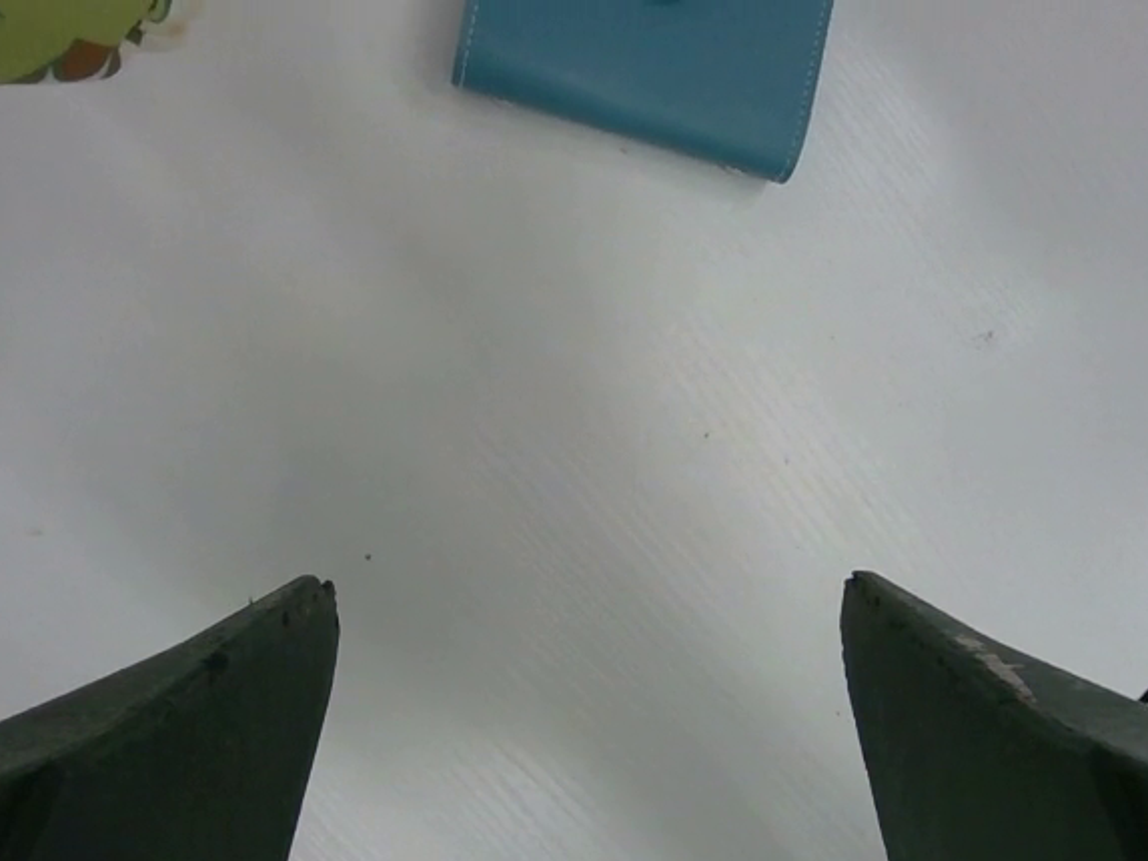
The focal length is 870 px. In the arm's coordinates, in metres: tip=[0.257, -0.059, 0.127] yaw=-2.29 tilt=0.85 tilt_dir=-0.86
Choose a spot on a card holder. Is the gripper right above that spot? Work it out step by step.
Card holder: pixel (686, 75)
Going straight down, the gripper lands at: (528, 527)
Error right in the picture ≈ 0.044 m
Error up in the picture ≈ 0.132 m
Picture right, in the arm's axes = (cos(yaw), sin(yaw)) = (cos(-2.29), sin(-2.29)) = (-0.659, -0.752)
Picture up, in the arm's axes = (-sin(yaw), cos(yaw)) = (0.752, -0.659)
Move = error right × picture right + error up × picture up = 0.044 × (-0.659, -0.752) + 0.132 × (0.752, -0.659) = (0.070, -0.120) m
Goal = tip + move = (0.257, -0.059) + (0.070, -0.120) = (0.327, -0.179) m
Distance to move = √(0.070² + (-0.120)²) = 0.139 m
Lined up (within 0.02 m)? 0.139 ≥ 0.02, so no
